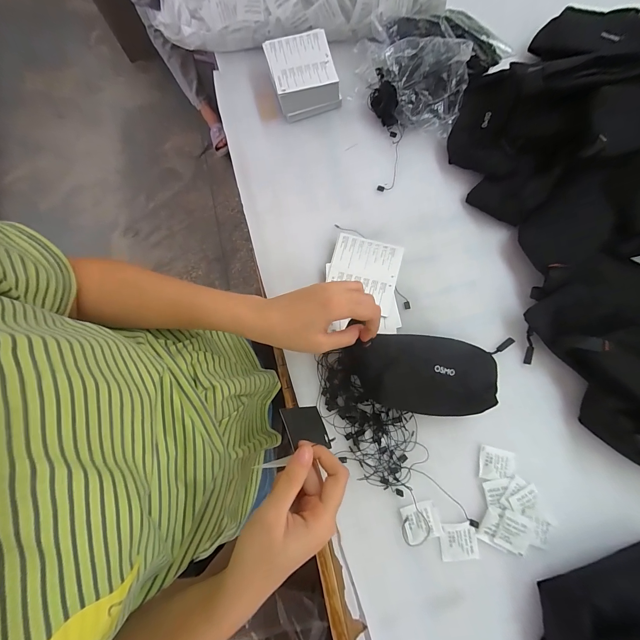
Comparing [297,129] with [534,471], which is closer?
[534,471]

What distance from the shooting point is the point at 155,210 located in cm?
133.5

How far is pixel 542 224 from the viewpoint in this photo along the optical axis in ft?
1.373

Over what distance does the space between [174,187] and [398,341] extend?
4.524 feet

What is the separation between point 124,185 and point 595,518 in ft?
6.075

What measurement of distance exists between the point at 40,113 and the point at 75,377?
6.809 ft

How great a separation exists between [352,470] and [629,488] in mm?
331

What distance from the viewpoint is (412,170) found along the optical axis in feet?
1.524

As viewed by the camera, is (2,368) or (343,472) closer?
(2,368)

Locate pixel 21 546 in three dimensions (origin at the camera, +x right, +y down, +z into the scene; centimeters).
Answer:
(-16.2, 12.3, 16.9)

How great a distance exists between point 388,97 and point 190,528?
23.21 inches

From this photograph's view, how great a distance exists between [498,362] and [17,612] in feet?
1.543

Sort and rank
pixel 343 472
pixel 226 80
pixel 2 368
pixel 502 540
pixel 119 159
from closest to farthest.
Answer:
pixel 2 368, pixel 343 472, pixel 502 540, pixel 226 80, pixel 119 159

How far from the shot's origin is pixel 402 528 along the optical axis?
0.365 m

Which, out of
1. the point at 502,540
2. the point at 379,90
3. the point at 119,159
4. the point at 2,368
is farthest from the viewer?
the point at 119,159

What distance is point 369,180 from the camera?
1.506 ft

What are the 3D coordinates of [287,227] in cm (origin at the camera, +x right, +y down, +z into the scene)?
(-4.8, -13.8, 46.3)

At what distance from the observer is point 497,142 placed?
442mm

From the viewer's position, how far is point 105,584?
0.645 feet

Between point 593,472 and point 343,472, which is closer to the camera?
point 343,472

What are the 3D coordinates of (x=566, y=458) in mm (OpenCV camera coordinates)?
(303, 170, 381)

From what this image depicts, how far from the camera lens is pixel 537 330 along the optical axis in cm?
39.3

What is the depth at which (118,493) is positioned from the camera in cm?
21.7
